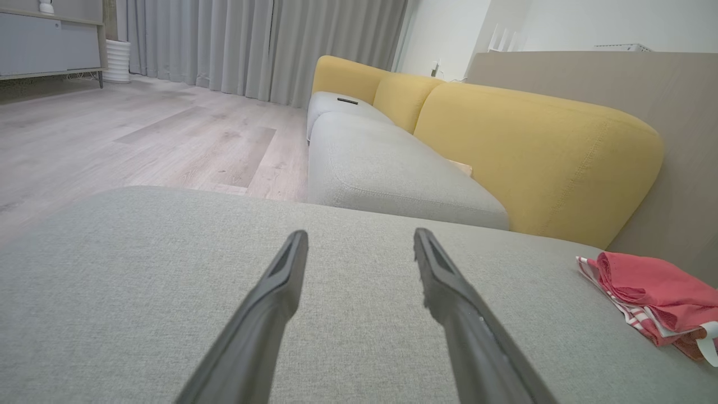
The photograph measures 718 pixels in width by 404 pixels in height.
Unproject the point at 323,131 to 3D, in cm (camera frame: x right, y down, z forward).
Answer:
(-15.3, -36.6, 120.3)

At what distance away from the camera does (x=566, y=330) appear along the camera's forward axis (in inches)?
11.98

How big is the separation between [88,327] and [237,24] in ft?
12.45

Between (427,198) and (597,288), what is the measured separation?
1.307ft

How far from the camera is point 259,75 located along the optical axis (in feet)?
10.85

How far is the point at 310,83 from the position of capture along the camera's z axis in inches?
136.47

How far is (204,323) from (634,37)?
5.771ft

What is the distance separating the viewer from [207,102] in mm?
2578

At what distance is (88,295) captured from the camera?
0.708ft

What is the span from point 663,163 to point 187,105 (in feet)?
9.73

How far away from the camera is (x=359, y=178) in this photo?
70.9 centimetres

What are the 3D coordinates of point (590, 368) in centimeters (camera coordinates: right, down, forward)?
(23.4, 15.6, 26.5)

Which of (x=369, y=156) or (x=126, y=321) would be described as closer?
(x=126, y=321)

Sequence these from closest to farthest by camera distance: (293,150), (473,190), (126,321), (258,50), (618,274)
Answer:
1. (126,321)
2. (618,274)
3. (473,190)
4. (293,150)
5. (258,50)

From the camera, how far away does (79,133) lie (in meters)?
1.34

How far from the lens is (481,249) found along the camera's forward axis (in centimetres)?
43.5

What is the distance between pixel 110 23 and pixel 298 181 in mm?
2562

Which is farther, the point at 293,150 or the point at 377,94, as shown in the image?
the point at 377,94

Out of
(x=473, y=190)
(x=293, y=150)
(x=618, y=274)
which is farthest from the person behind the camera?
(x=293, y=150)

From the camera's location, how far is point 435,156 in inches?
43.21

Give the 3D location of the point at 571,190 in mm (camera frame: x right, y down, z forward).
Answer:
(565, -63, 715)

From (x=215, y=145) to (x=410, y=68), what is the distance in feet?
7.09

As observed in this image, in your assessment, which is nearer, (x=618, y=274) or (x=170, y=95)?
(x=618, y=274)
